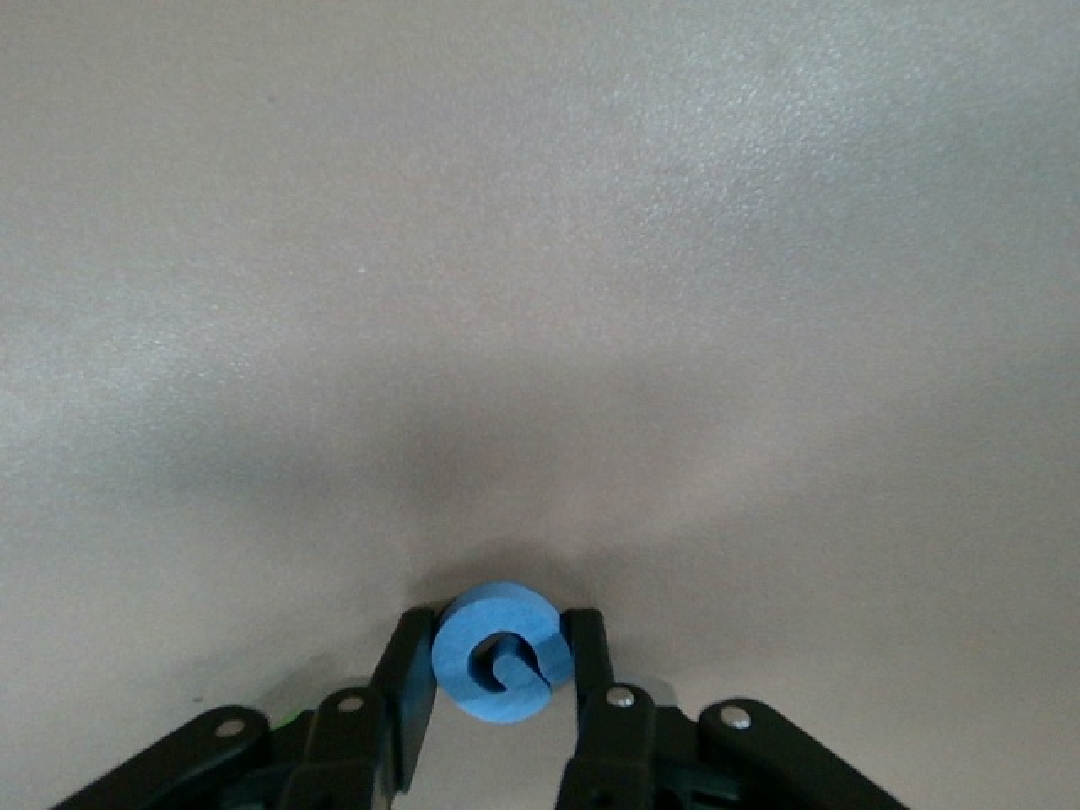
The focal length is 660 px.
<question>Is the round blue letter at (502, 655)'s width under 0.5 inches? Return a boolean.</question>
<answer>false</answer>
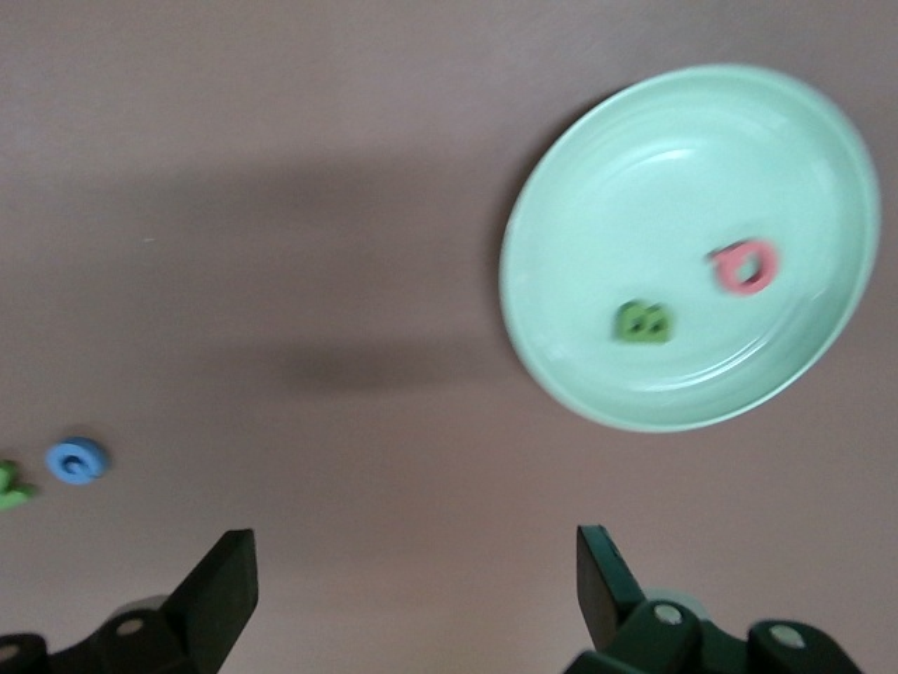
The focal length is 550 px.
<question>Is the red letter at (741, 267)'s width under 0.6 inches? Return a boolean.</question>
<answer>false</answer>
